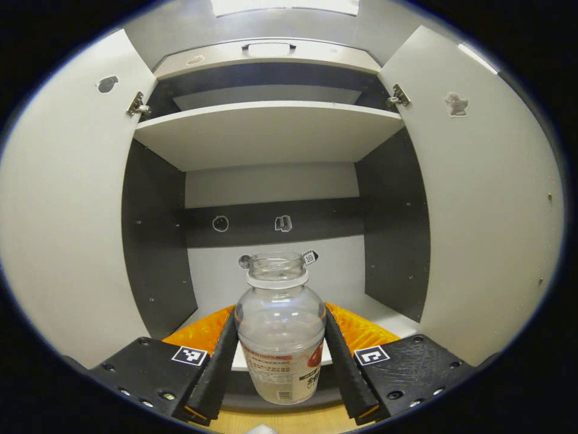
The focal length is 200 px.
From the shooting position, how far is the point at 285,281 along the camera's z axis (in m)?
0.108

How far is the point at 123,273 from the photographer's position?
0.580ft

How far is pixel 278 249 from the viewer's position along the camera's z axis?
0.449 m

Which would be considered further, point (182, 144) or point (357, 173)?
point (357, 173)

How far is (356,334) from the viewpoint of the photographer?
0.093 meters

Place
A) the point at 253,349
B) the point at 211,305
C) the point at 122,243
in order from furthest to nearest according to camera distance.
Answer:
1. the point at 211,305
2. the point at 122,243
3. the point at 253,349

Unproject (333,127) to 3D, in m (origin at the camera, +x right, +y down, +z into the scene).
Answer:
(0.086, -0.190, 0.319)

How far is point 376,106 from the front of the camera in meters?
0.332

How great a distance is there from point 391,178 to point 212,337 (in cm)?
40.8

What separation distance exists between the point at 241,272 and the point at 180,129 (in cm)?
37.3

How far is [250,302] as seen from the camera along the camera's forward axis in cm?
10.9

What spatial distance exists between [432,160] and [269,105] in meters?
0.267

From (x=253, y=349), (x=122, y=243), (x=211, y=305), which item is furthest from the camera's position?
(x=211, y=305)

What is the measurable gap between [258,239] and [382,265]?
11.82 inches

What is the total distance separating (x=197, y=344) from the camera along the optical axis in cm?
7.9

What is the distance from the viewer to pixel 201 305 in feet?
1.369

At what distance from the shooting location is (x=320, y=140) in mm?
372

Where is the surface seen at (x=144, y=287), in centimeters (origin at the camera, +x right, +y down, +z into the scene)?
(-22.9, 12.8, 22.2)

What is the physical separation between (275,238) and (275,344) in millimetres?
361

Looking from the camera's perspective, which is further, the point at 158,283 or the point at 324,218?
the point at 324,218

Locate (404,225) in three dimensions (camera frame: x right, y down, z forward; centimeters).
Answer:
(22.1, 1.7, 32.1)

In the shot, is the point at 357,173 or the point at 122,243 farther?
the point at 357,173

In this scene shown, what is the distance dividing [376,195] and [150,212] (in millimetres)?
476
